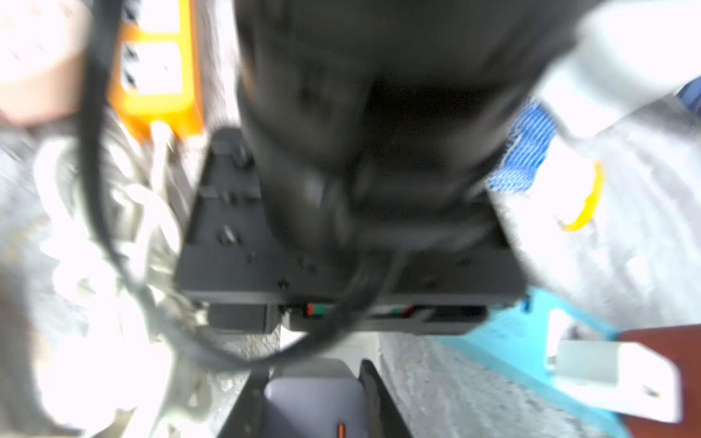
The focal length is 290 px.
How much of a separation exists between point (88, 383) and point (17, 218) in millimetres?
98

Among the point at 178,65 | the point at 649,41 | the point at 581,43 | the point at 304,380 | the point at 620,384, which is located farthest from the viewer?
the point at 581,43

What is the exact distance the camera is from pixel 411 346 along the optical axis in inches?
7.52

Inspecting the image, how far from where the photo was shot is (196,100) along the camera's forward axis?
0.179 metres

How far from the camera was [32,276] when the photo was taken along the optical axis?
13.8cm

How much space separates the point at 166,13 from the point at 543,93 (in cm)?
32.6

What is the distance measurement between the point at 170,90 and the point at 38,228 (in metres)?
0.106

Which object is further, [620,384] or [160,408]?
[620,384]

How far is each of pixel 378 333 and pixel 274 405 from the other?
0.395 ft

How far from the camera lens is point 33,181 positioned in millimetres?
153

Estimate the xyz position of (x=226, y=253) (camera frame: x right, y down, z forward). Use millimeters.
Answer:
(-35, 9, 78)

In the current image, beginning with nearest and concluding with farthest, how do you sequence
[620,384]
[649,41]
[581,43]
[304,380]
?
1. [304,380]
2. [620,384]
3. [649,41]
4. [581,43]

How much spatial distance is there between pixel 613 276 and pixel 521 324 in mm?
137

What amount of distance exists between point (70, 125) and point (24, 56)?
1.55 inches

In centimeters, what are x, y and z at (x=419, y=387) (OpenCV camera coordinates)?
(4.0, 9.6, 18.4)

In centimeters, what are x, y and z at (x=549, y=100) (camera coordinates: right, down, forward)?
(18.2, -10.2, 29.0)

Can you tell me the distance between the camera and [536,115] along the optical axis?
282 millimetres

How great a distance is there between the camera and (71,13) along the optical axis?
0.539 feet

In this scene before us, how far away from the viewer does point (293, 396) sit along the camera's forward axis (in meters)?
0.077

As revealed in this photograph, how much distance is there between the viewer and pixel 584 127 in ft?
0.938

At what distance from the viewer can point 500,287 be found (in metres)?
0.086

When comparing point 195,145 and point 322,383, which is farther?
point 195,145

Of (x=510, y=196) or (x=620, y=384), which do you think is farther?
(x=510, y=196)
